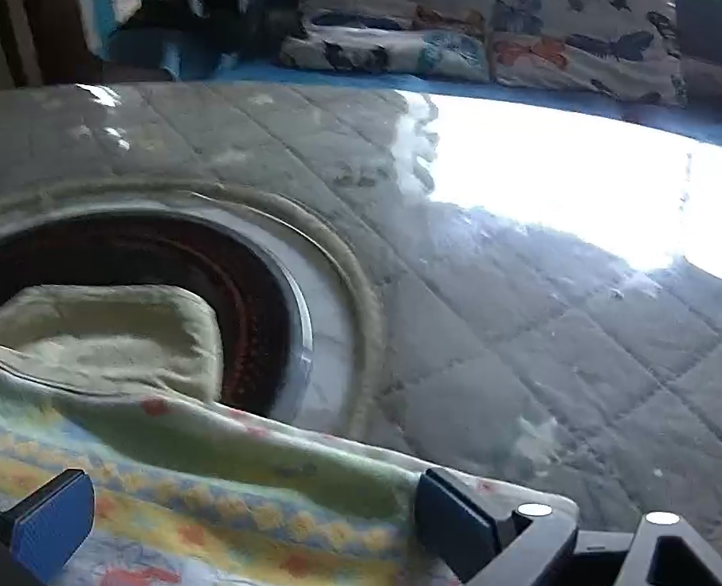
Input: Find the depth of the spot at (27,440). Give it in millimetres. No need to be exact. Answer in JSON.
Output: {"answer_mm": 168}
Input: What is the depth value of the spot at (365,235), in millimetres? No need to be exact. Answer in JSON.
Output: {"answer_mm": 289}
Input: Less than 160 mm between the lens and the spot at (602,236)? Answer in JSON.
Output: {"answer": false}
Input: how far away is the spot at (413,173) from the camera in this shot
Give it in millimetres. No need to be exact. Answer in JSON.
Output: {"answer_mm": 347}
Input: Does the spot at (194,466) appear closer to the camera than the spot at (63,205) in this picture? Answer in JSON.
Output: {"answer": true}
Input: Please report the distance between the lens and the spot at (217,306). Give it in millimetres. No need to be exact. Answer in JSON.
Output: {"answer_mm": 251}
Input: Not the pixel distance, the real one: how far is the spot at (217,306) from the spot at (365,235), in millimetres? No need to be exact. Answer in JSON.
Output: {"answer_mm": 82}
